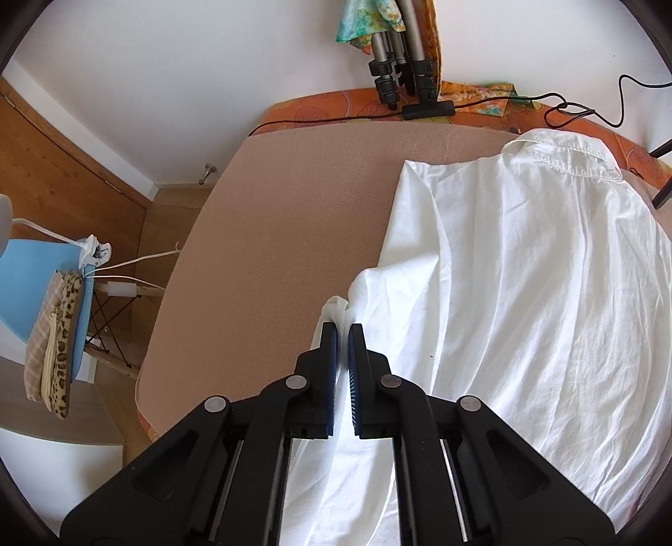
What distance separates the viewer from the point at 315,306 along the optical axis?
0.232 metres

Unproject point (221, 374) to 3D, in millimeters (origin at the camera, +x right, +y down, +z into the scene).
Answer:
(-126, 117, 243)

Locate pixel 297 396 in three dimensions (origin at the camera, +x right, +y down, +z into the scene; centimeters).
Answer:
(-1.3, 4.0, 7.3)

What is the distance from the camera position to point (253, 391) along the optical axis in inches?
8.78

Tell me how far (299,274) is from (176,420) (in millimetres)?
260

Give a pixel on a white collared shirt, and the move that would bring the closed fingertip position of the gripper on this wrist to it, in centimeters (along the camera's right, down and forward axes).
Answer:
(525, 302), offset (13.5, -1.0, 2.2)

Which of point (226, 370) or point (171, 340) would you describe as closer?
point (226, 370)

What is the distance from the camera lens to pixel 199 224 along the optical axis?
1.159 feet

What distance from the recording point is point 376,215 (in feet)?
0.795

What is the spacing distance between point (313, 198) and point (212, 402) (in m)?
0.245

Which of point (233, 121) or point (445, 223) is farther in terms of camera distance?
point (233, 121)

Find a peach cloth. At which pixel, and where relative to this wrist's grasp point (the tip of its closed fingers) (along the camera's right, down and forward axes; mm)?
(293,209), offset (-51, -100, 156)

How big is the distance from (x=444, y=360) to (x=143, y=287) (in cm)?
81.2

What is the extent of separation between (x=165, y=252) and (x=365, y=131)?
1.076 m

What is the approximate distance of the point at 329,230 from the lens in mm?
256

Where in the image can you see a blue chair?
(38, 289)

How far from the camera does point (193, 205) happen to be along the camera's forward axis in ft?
3.309

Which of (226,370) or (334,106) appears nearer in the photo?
(226,370)

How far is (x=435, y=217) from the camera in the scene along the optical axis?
210 mm

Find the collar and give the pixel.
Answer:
(567,159)

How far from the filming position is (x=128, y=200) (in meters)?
1.056
